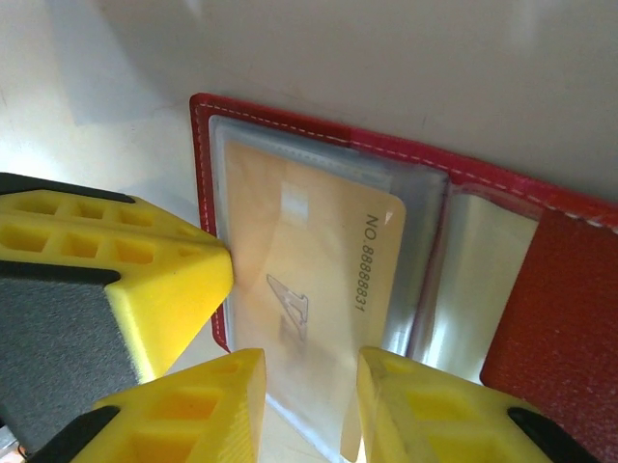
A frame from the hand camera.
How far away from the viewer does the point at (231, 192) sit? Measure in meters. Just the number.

0.113

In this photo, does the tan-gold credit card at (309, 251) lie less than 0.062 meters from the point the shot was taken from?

No.

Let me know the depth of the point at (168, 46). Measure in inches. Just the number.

5.0

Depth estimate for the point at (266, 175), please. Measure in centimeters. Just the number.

9.9

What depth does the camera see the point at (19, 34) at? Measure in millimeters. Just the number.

236

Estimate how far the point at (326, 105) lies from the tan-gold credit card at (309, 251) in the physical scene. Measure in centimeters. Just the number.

3.6

